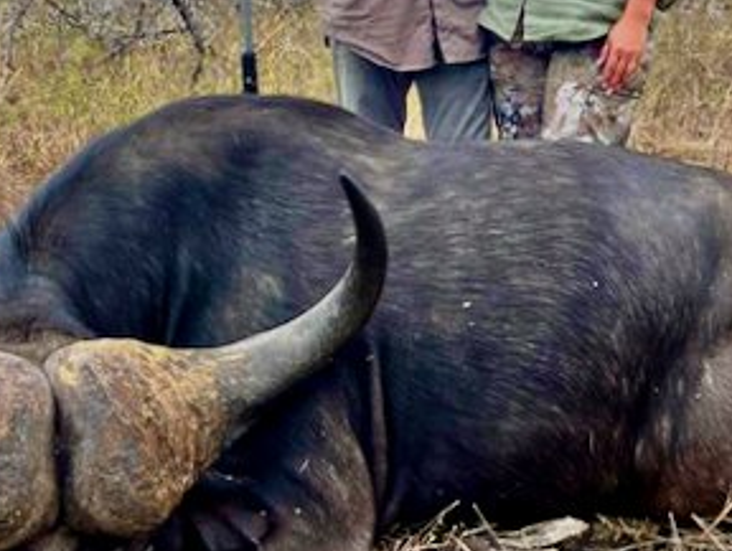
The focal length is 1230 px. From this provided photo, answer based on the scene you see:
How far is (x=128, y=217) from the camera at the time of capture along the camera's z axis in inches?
106

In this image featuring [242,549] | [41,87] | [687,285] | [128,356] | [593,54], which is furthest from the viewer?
[41,87]

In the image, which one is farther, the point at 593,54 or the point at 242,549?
the point at 593,54

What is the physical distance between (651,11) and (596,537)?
6.13 feet

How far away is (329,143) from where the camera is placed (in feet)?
9.93

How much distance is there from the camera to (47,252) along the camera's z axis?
259 centimetres

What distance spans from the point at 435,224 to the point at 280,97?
1.88ft

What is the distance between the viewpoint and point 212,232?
279 cm

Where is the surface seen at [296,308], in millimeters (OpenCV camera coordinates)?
(-156, 72, 2727)

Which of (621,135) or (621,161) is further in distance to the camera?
(621,135)

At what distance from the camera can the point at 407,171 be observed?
304cm

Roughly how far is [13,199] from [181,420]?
2.91m

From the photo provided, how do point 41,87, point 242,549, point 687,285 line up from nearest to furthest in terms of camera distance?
point 242,549 → point 687,285 → point 41,87

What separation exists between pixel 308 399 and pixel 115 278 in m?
0.49

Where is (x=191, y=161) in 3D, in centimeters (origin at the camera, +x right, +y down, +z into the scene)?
(-41, -27, 284)

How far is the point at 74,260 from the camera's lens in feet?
8.46

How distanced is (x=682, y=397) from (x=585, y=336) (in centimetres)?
27

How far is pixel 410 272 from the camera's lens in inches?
113

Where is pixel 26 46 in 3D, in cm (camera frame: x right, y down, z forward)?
(-183, -124, 648)

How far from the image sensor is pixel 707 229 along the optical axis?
300cm

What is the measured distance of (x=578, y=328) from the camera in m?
2.88

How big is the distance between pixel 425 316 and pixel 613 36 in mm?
1584

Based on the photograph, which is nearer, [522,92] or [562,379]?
[562,379]
